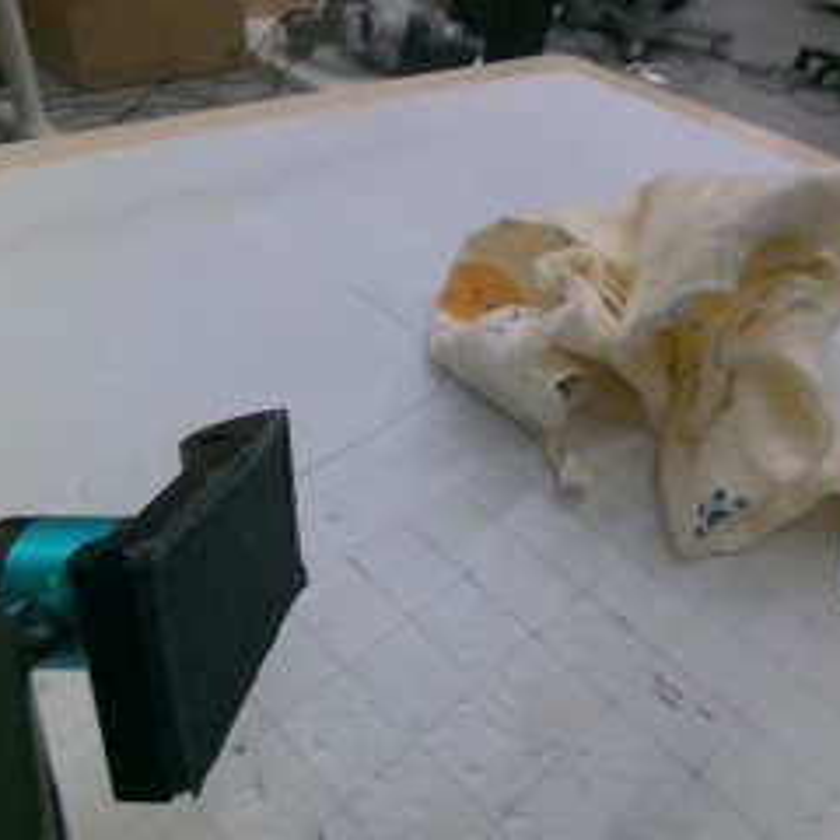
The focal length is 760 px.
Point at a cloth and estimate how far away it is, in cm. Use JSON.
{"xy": [684, 285], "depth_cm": 21.3}
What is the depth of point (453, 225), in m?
0.344
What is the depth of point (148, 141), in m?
0.370
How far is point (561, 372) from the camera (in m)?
0.232
